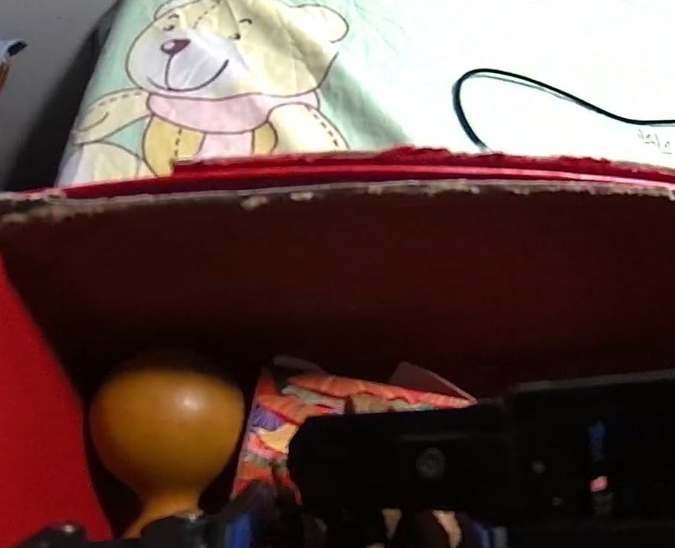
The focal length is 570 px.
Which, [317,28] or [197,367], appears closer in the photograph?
[197,367]

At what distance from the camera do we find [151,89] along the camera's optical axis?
324 mm

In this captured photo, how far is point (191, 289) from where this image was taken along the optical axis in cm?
15.9

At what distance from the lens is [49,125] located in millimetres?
540

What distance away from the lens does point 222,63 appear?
33.4cm

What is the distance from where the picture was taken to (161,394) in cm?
17.3

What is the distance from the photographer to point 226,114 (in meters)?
0.31

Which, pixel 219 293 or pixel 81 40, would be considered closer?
pixel 219 293

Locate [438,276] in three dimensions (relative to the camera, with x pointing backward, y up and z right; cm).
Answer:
(-17.0, 0.0, 3.1)

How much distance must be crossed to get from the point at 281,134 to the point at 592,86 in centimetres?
23.2

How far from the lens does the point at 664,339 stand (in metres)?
0.23

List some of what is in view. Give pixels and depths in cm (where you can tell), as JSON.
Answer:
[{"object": "black bar lettered DAS", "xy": [659, 457], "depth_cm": 5.0}, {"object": "colourful patterned carton", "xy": [324, 404]}, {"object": "bear-print cloth", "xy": [279, 47], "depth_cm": 34.7}, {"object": "black cable", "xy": [460, 111]}, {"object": "box", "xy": [355, 191], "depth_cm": 13.2}]

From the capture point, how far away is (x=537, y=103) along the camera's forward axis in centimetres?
34.8

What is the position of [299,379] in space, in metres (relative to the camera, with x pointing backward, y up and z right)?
(-0.192, -0.036, -0.013)

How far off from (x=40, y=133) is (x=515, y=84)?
48.1cm

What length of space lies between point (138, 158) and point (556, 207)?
0.753 ft

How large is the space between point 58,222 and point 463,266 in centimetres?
11.3

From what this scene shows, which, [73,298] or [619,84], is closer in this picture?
[73,298]
